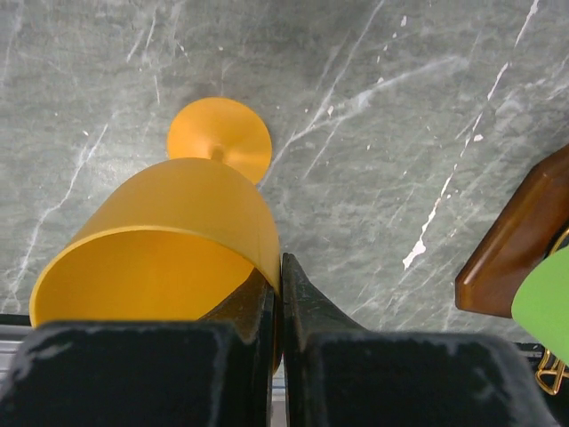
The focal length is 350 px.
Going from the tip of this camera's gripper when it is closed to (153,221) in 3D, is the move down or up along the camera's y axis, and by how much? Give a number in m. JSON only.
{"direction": "up", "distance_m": 0.017}

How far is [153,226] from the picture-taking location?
0.318 feet

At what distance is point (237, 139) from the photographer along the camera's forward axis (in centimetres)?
24.6

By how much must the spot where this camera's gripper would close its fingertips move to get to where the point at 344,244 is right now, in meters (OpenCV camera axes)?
(0.060, 0.010, 0.200)

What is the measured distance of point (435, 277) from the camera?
1.293 feet

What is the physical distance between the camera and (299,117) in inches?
10.99

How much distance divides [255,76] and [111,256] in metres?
0.173

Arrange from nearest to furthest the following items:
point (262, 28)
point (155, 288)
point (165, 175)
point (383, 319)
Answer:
point (165, 175), point (155, 288), point (262, 28), point (383, 319)

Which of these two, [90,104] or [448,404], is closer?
[448,404]

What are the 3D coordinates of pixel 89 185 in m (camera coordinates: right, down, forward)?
(-0.157, -0.025, 0.279)

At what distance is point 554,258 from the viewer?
242 millimetres

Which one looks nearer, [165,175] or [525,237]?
[165,175]

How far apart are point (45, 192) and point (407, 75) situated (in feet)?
0.998

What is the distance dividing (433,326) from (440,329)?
1.4cm

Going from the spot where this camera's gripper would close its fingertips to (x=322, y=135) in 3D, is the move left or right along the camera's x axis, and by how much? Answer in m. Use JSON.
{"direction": "right", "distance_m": 0.031}

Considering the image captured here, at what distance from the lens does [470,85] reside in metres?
0.289

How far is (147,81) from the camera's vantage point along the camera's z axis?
0.248 meters

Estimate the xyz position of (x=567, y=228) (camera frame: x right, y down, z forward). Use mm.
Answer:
(293, 13, 355)

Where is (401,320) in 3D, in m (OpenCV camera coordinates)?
(0.143, 0.127, 0.421)

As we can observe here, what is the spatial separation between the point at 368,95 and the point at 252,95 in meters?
0.093

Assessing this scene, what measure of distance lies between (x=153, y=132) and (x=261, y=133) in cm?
8.6

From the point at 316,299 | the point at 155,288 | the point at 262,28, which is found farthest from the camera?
the point at 262,28

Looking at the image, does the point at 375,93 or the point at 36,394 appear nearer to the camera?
the point at 36,394

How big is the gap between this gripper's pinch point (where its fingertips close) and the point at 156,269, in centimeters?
6.4

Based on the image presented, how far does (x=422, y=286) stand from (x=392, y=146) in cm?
18.1

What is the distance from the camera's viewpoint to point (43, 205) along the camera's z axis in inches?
11.05

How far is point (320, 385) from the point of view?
0.107 feet
